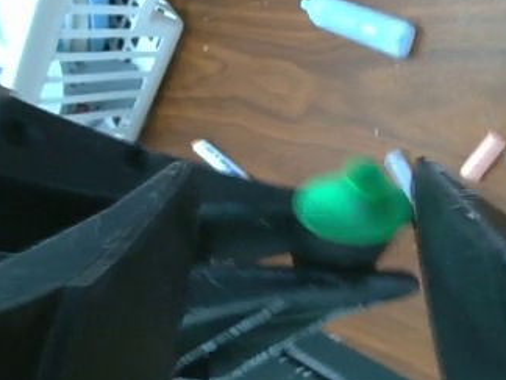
[request] Does a 20 centimetres forward stroke of the gripper leave the fingertips short of the pink cap at pixel (x=483, y=157)?
[reply] No.
[request] Which is it in the photo: is the light blue cap at pixel (x=359, y=25) to the left or to the right of the pink cap at pixel (x=483, y=157)?
[reply] Left.
[request] In this photo, would you say the pink cap at pixel (x=483, y=157) is down or up from the light blue cap at pixel (x=359, y=25)?
[reply] Down.
